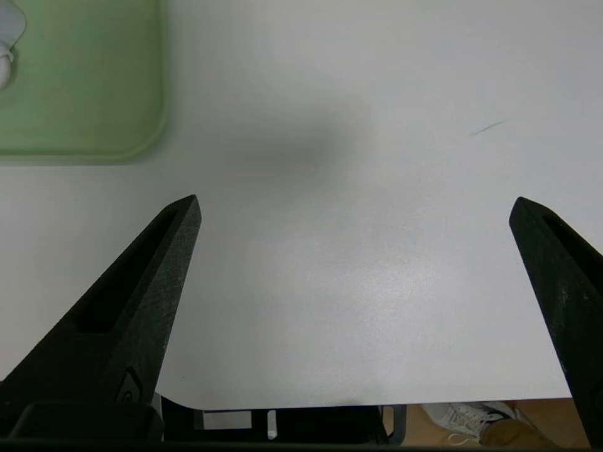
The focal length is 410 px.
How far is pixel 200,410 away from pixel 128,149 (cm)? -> approx 17.9 centimeters
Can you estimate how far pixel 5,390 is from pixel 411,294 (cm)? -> Around 23.8 centimeters.
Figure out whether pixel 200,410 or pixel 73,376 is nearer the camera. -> It's pixel 73,376.
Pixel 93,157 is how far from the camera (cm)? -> Depth: 25.1 centimeters.
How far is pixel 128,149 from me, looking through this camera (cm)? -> That's 25.3 centimeters.
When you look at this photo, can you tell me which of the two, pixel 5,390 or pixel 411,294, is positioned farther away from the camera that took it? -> The farther one is pixel 411,294.
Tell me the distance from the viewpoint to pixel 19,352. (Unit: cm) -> That's 27.1 centimeters.
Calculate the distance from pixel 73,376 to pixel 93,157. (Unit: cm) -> Roughly 21.6 centimeters.
